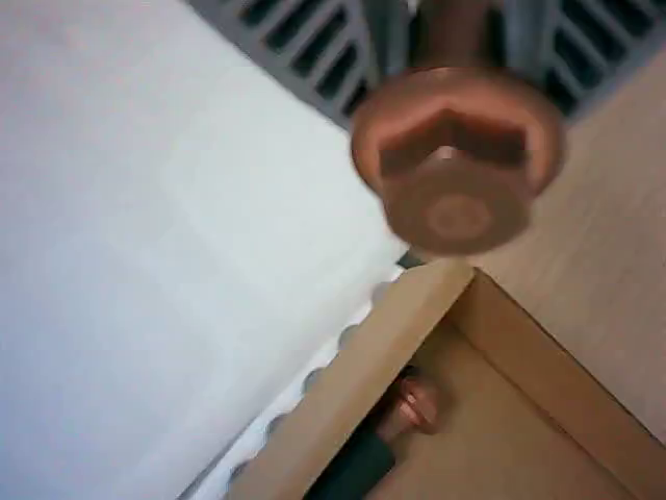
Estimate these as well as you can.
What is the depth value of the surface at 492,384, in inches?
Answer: roughly 10.2 in
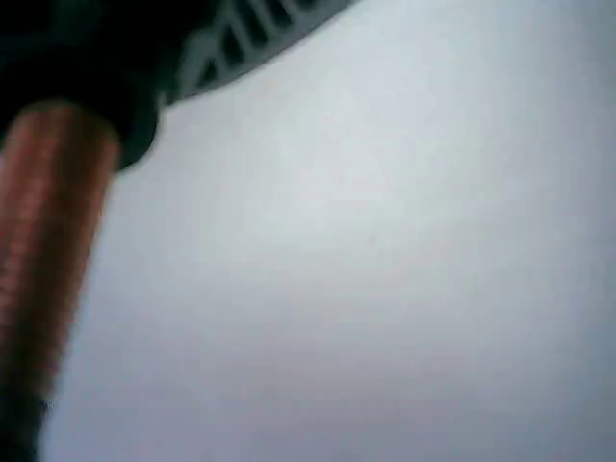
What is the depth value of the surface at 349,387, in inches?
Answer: roughly 8.3 in
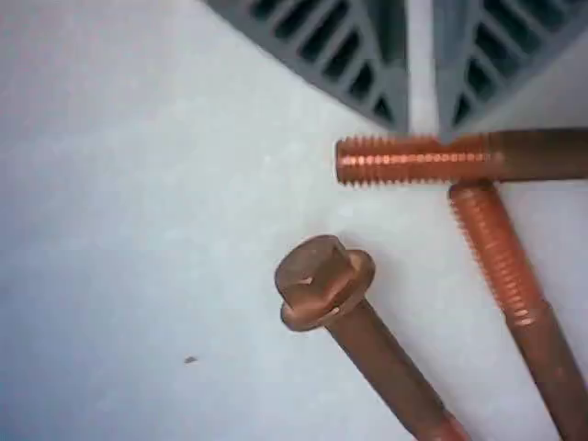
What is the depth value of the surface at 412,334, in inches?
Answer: roughly 6.3 in
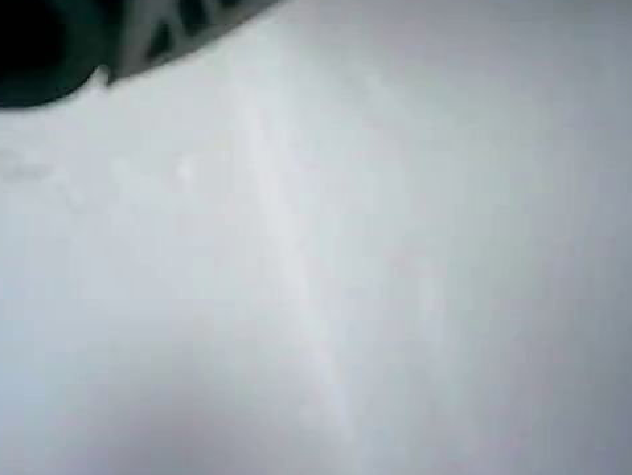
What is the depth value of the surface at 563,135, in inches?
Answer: roughly 7.5 in
